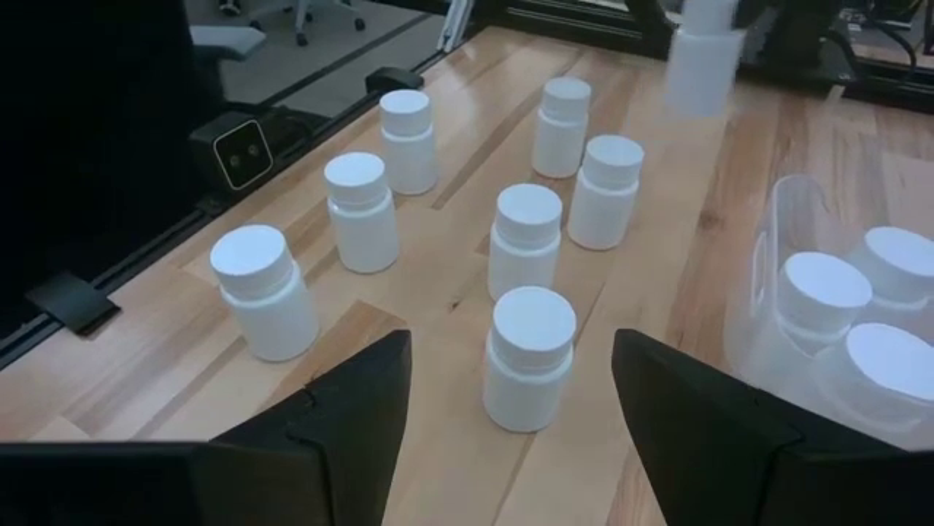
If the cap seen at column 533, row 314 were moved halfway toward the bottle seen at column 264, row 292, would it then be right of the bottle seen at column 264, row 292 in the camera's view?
yes
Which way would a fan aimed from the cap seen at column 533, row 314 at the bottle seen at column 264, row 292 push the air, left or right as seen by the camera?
left
